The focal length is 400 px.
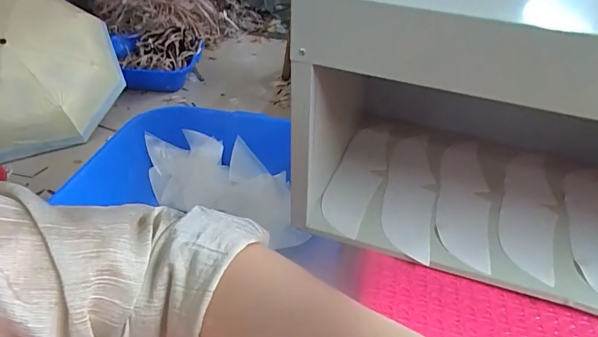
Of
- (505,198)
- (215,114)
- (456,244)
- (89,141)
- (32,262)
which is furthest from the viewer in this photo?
(89,141)

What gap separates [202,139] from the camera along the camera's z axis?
99.5cm

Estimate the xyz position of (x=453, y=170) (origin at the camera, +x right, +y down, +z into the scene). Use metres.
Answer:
(0.222, 0.003, 0.569)

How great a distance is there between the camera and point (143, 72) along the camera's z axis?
97.20 inches

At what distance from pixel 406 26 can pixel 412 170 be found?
0.31m

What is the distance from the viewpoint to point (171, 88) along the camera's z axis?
98.89 inches

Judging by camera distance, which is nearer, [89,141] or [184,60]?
[89,141]

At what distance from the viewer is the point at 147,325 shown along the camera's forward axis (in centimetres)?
20.2

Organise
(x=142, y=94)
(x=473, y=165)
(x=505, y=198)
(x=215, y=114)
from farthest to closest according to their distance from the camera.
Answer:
(x=142, y=94) → (x=215, y=114) → (x=473, y=165) → (x=505, y=198)

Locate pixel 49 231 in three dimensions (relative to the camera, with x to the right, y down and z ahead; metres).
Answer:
(-0.117, 0.029, 0.184)

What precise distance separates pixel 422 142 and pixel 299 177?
0.906ft

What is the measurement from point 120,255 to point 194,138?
835 mm

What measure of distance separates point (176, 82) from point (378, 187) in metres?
2.36

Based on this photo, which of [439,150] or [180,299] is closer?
[180,299]

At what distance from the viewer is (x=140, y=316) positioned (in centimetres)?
20.0

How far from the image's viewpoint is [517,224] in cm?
47.9

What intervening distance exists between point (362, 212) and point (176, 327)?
330 mm

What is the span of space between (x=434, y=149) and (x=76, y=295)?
1.772 ft

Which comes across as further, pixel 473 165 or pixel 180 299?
pixel 473 165

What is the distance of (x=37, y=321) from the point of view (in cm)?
16.6

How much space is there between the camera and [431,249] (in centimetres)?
44.9

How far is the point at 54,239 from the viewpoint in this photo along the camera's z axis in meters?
0.18

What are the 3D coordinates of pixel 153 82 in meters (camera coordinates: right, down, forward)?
(-0.915, -0.543, 2.491)
